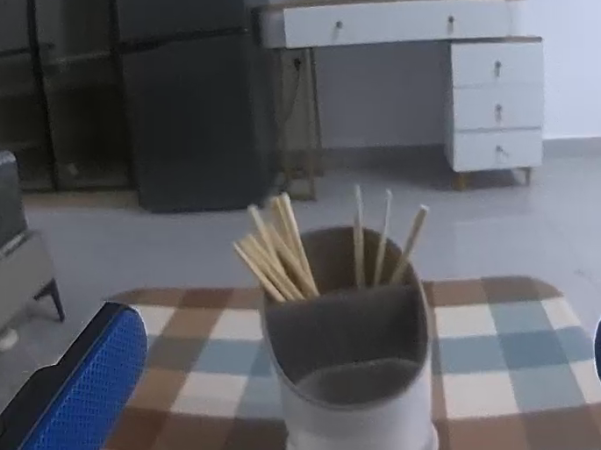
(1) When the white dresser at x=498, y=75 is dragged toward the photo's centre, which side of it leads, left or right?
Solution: Left
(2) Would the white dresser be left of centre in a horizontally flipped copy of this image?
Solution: Yes
